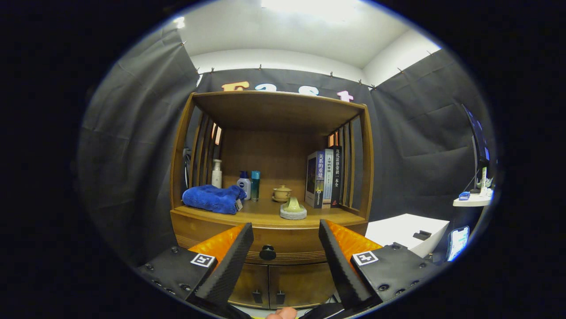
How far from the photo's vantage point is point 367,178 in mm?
376

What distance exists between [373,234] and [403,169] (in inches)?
31.82

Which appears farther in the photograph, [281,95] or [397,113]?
[397,113]

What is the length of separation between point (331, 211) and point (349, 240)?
404mm

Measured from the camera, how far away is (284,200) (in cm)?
61.1

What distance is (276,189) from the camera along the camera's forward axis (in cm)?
61.7

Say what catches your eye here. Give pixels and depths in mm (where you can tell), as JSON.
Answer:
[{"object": "drawer", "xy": [269, 246]}, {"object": "countertop", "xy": [265, 215], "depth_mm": 410}, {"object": "small lidded ceramic cup", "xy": [282, 193], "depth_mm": 611}, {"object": "cabinet", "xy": [269, 283]}, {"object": "white-and-blue bottle", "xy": [243, 184], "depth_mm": 609}, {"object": "white pump bottle", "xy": [216, 173], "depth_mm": 586}]

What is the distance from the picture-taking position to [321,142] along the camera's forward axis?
2.430 ft

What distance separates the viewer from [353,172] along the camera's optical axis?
470mm

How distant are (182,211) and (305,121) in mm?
571

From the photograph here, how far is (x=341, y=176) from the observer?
537 millimetres

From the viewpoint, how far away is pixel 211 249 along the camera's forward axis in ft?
0.28

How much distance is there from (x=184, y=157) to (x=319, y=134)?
1119 mm

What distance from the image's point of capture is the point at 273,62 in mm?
1435

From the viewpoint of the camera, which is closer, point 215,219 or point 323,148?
point 215,219

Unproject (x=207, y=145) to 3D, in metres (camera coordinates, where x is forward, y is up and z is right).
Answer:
(0.527, 0.092, -0.324)

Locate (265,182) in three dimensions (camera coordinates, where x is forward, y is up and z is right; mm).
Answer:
(703, -99, -102)

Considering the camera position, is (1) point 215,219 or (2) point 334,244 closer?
(2) point 334,244
